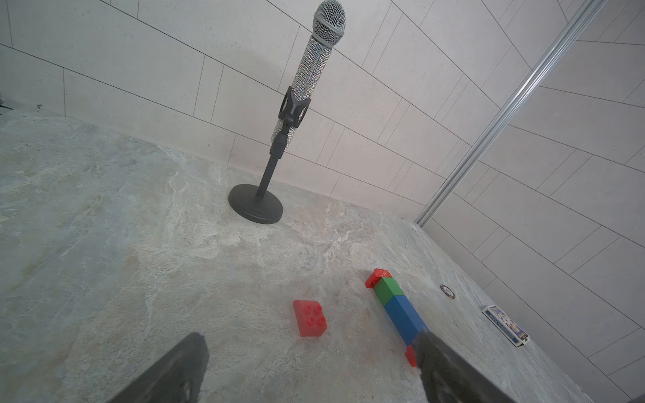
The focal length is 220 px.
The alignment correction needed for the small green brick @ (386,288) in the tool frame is 13.2 cm to the right and 21.5 cm down.
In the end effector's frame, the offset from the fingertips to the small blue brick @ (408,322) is 15.3 cm to the right, 22.4 cm down and 18.4 cm forward.
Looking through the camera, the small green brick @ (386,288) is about 40.9 cm away.
